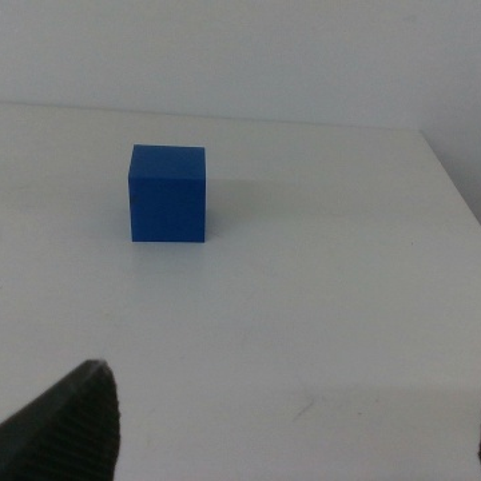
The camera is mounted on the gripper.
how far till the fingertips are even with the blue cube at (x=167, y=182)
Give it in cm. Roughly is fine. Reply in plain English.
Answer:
Counting only the direction the gripper points, the blue cube at (x=167, y=182) is ahead of the jaw tips by 29 cm.
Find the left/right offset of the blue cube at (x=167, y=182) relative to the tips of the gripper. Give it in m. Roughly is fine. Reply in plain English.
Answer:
Laterally, the blue cube at (x=167, y=182) lies away from the gripper tips by 0.08 m left.
